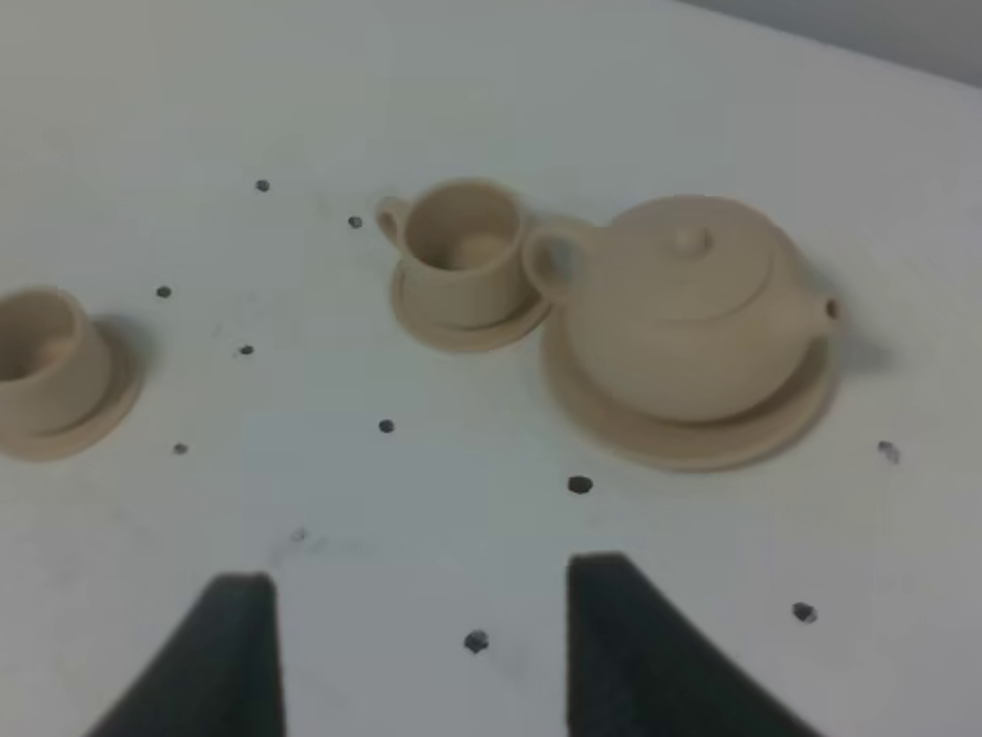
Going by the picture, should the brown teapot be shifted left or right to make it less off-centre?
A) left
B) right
A
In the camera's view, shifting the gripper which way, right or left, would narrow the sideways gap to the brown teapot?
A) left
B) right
B
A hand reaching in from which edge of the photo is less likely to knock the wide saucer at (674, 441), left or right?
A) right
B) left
B
